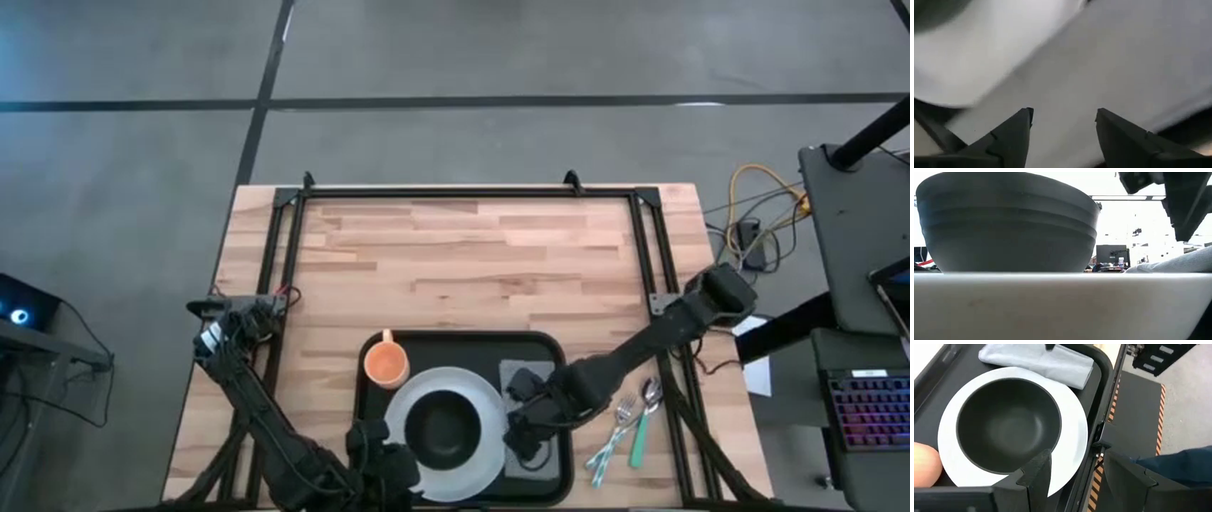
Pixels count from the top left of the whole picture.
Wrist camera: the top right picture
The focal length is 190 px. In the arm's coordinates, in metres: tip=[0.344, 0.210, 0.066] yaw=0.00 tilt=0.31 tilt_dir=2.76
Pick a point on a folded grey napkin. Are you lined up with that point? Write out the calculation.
Folded grey napkin: pixel (1144, 57)
Going straight down, the gripper lands at: (1082, 91)
Gap right in the image ~ 0.047 m
Gap up in the image ~ 0.031 m
Image right, in the arm's axes = (cos(yaw), sin(yaw)) = (cos(0.00), sin(0.00)) = (1.000, 0.000)
Image up, in the arm's axes = (-sin(yaw), cos(yaw)) = (0.000, 1.000)
Move = gap right * image right + gap up * image up = 0.047 * (1.000, 0.000) + 0.031 * (0.000, 1.000) = (0.047, 0.031) m
Target = tip + move = (0.344, 0.210) + (0.047, 0.031) = (0.391, 0.241) m
Distance to move = sqrt(0.047**2 + 0.031**2) = 0.056 m
Lined up (within 0.02 m)? 0.056 >= 0.02, so no
